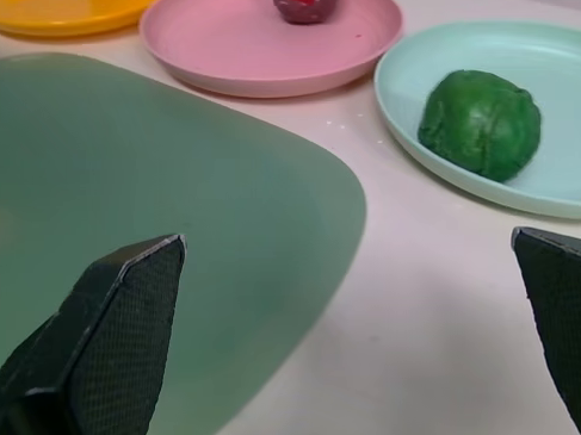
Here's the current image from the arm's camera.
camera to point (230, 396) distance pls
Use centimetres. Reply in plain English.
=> That's 17.0 centimetres.
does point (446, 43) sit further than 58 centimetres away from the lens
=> No
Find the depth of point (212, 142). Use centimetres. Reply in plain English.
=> Somewhere near 27.6 centimetres.
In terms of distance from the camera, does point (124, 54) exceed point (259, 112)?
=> Yes
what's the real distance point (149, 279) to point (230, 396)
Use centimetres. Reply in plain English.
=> Around 10.2 centimetres, point to point.
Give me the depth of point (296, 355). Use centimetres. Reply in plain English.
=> Approximately 18.1 centimetres.
